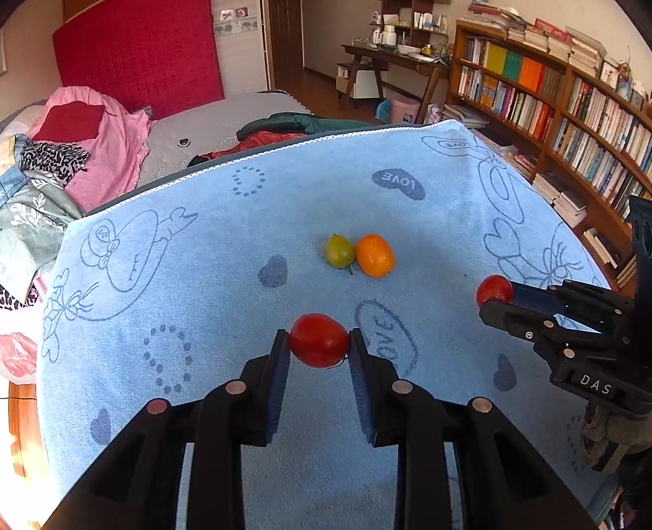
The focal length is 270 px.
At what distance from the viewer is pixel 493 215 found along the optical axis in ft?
1.042

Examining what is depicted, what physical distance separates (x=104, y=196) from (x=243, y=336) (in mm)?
1062

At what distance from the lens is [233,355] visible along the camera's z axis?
202mm

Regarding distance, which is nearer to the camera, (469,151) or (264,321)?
(264,321)

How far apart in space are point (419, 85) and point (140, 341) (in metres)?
2.544

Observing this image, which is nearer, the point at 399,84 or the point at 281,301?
the point at 281,301

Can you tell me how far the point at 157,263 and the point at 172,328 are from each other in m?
0.085

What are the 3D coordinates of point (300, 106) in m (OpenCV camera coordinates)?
(-0.153, -1.006, 1.477)

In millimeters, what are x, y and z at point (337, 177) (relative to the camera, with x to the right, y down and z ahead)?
(16, -120, 354)

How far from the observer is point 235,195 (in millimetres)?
326

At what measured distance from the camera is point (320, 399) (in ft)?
0.613

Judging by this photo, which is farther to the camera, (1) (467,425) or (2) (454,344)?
(2) (454,344)

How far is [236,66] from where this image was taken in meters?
2.246

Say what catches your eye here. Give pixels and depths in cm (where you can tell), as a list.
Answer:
- wooden desk (399, 65)
- orange fruit (375, 255): 23.8 cm
- red tomato (316, 340): 11.1 cm
- green fruit (340, 250): 24.6 cm
- blue towel (234, 242): 27.4 cm

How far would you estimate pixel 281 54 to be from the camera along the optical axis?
11.787 ft

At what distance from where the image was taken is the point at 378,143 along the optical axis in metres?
0.423

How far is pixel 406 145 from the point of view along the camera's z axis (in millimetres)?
420

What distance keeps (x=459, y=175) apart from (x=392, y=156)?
11.1 centimetres
